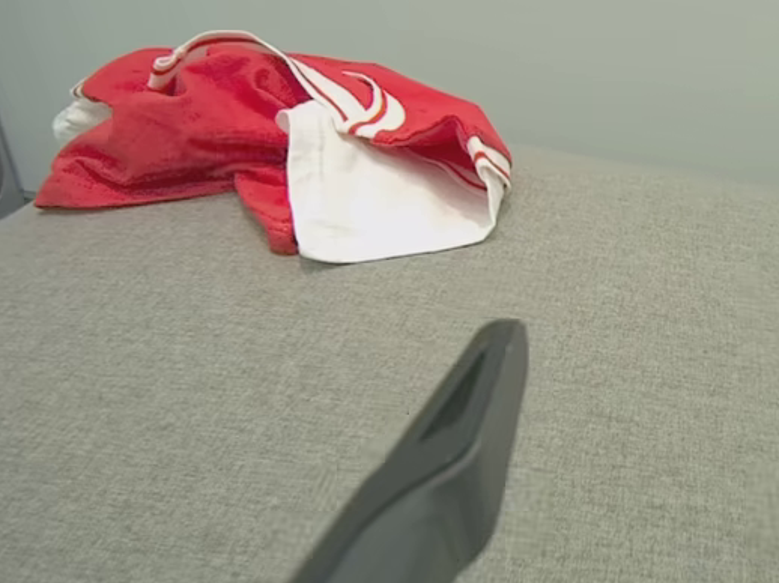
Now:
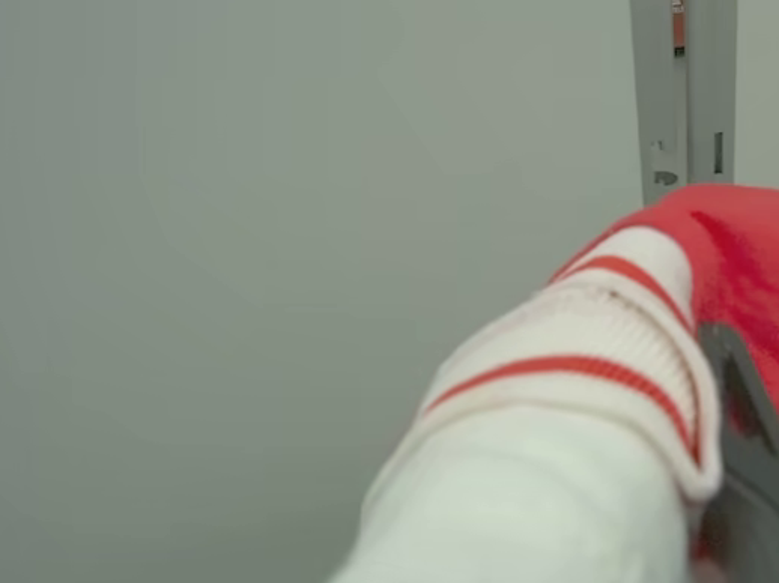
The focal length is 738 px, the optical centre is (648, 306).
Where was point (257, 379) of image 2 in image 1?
[524, 24]
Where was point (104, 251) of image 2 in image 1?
out of view
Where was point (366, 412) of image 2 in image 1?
[587, 86]
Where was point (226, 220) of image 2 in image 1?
out of view
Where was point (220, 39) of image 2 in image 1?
out of view
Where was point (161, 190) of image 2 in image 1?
out of view
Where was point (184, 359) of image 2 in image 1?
out of view
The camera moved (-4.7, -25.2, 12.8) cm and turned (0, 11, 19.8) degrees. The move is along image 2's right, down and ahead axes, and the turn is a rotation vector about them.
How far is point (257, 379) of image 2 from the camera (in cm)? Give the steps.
Same point in image 1: (524, 24)
Lens distortion: small
Corrected for the turn = (524, 24) rotated by (0, -11, -19.8) degrees = (278, 93)
Shift in y = 93 - 379 = -286 px
Pixels from centre = 93 - 306 = -213 px
Depth = (focal length · move down - pixels from centre · move ahead) / shift = (738 · (-25.2) - (-213) · 12.8) / (-286) = (-18597.6 - (-2726.4)) / (-286) = -15871.2 / (-286) = 55.5 cm
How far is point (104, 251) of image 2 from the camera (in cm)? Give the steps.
Same point in image 1: out of view, so can't triangulate
Depth by eye ≈ 47.5 cm
